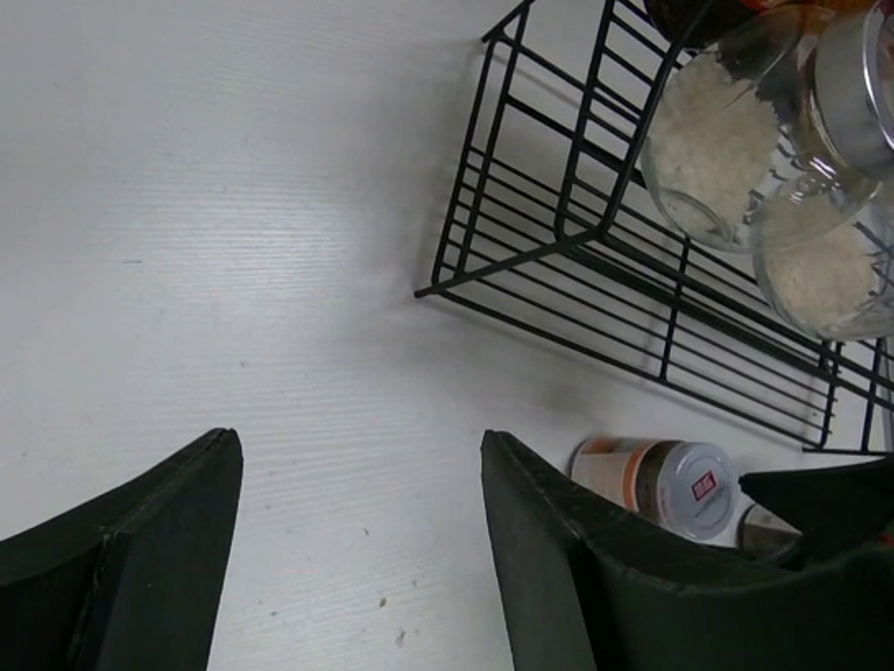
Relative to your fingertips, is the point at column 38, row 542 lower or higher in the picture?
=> Lower
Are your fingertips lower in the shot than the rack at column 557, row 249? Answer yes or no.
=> Yes
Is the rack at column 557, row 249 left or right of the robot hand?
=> Right
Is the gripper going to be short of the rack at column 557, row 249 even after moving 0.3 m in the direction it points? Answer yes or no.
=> No
